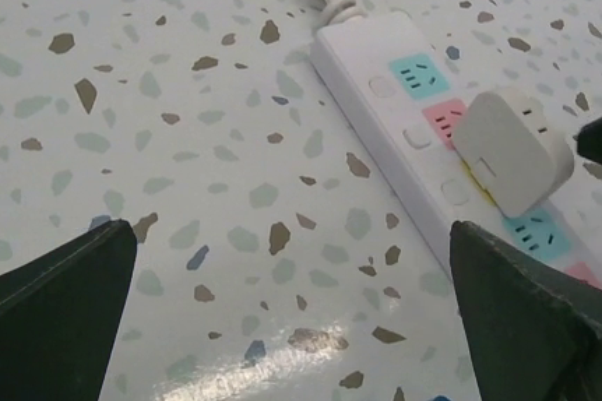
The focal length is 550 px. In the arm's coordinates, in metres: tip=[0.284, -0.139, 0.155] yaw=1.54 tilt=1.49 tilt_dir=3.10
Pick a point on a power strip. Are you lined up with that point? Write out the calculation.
Power strip: pixel (400, 99)
Spot straight below the gripper: (234, 371)
Gap right in the picture ≈ 0.088 m
Gap up in the picture ≈ 0.163 m
Picture right, in the arm's axes = (cos(yaw), sin(yaw)) = (cos(1.54), sin(1.54)) = (0.031, 1.000)
Picture up, in the arm's axes = (-sin(yaw), cos(yaw)) = (-1.000, 0.031)
Move = gap right · picture right + gap up · picture up = 0.088 · (0.031, 1.000) + 0.163 · (-1.000, 0.031) = (-0.160, 0.093) m
New position = tip + move = (0.284, -0.139) + (-0.160, 0.093) = (0.124, -0.046) m
Distance to move = √((-0.160)² + 0.093²) = 0.185 m
Lined up (within 0.02 m)? 0.185 ≥ 0.02, so no
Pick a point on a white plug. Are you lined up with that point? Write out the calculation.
White plug: pixel (514, 152)
Spot straight below the gripper: (234, 371)
Gap right in the picture ≈ 0.134 m
Gap up in the picture ≈ 0.101 m
Picture right, in the arm's axes = (cos(yaw), sin(yaw)) = (cos(1.54), sin(1.54)) = (0.031, 1.000)
Picture up, in the arm's axes = (-sin(yaw), cos(yaw)) = (-1.000, 0.031)
Move = gap right · picture right + gap up · picture up = 0.134 · (0.031, 1.000) + 0.101 · (-1.000, 0.031) = (-0.097, 0.137) m
New position = tip + move = (0.284, -0.139) + (-0.097, 0.137) = (0.187, -0.002) m
Distance to move = √((-0.097)² + 0.137²) = 0.168 m
Lined up (within 0.02 m)? 0.168 ≥ 0.02, so no
